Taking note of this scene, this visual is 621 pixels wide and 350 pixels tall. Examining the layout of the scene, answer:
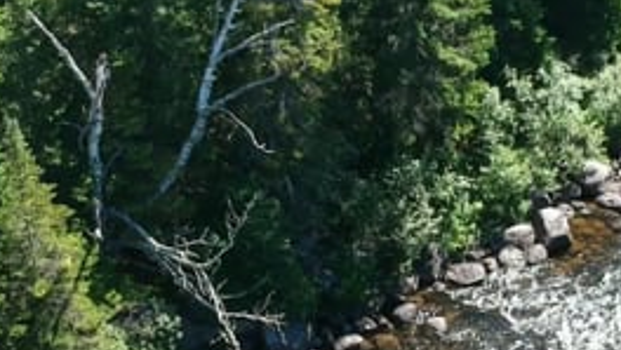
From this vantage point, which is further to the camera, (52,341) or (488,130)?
(488,130)

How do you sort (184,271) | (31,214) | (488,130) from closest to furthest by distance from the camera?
(31,214)
(184,271)
(488,130)

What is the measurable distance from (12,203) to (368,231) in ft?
54.5

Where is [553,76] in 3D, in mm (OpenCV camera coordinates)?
(11509, -4681, 58412)

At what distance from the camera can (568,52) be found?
62.1m

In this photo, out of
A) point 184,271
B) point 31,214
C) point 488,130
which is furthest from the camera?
point 488,130

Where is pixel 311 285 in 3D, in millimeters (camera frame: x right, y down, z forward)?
(55, 4276, 48066)

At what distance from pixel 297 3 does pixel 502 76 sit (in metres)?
15.6

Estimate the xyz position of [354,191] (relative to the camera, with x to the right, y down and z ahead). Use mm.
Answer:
(1797, 680, 51047)

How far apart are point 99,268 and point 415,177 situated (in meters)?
14.2

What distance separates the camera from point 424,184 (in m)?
52.3

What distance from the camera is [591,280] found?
5114 cm

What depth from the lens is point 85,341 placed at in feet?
134

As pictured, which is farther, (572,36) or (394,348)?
(572,36)

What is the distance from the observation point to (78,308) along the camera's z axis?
40406 millimetres

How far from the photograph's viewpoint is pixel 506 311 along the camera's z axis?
1950 inches

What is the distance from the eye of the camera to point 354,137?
52838mm

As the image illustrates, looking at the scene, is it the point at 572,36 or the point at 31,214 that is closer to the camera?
the point at 31,214

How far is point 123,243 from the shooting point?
4662cm

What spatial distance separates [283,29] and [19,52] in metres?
9.58

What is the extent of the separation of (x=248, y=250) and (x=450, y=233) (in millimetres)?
9824

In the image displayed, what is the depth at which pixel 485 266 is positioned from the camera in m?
51.9

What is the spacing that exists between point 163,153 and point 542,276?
1671cm
